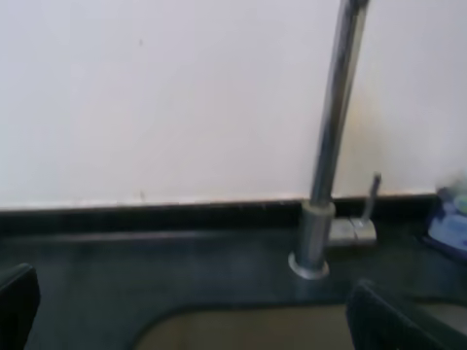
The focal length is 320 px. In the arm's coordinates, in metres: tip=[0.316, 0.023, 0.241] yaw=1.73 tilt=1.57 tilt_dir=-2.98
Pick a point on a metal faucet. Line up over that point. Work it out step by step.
Metal faucet: pixel (330, 146)
Going straight down, the gripper lands: below the picture
Error right in the picture: about 0.144 m
Error up in the picture: about 0.265 m
Picture right, in the arm's axes = (cos(yaw), sin(yaw)) = (cos(1.73), sin(1.73)) = (-0.159, 0.987)
Picture up, in the arm's axes = (-sin(yaw), cos(yaw)) = (-0.987, -0.159)
Move = error right * picture right + error up * picture up = 0.144 * (-0.159, 0.987) + 0.265 * (-0.987, -0.159) = (-0.284, 0.100) m
Target = tip + move = (0.316, 0.023) + (-0.284, 0.100) = (0.032, 0.123) m
Distance to move = sqrt((-0.284)^2 + 0.100^2) = 0.301 m
Lined up already (within 0.02 m)? 0.301 >= 0.02, so no
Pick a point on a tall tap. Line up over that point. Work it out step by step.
Tall tap: pixel (333, 126)
Going straight down, the gripper lands: below the picture
Error right in the picture: about 0.145 m
Error up in the picture: about 0.265 m
Picture right, in the arm's axes = (cos(yaw), sin(yaw)) = (cos(1.73), sin(1.73)) = (-0.159, 0.987)
Picture up, in the arm's axes = (-sin(yaw), cos(yaw)) = (-0.987, -0.159)
Move = error right * picture right + error up * picture up = 0.145 * (-0.159, 0.987) + 0.265 * (-0.987, -0.159) = (-0.285, 0.101) m
Target = tip + move = (0.316, 0.023) + (-0.285, 0.101) = (0.031, 0.124) m
Distance to move = sqrt((-0.285)^2 + 0.101^2) = 0.302 m
Lined up already (within 0.02 m)? 0.302 >= 0.02, so no
